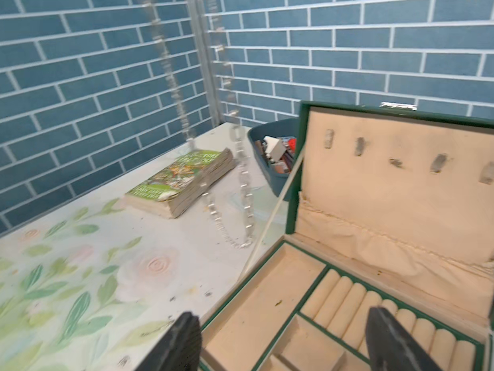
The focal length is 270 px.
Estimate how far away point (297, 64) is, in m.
0.688
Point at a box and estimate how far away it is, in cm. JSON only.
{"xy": [417, 188], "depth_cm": 28.4}
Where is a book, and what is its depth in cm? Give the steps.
Pixel: (167, 193)
Edges: (143, 210), (230, 151)
Size in pixels = √((230 - 143)² + (210 - 151)²) = 105 px
Real size ≈ 21.3 cm
Distance = focal length · real size / size in pixels = 270 · 21.3 / 105 = 54.8 cm
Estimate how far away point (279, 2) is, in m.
0.645
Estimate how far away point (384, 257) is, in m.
0.300
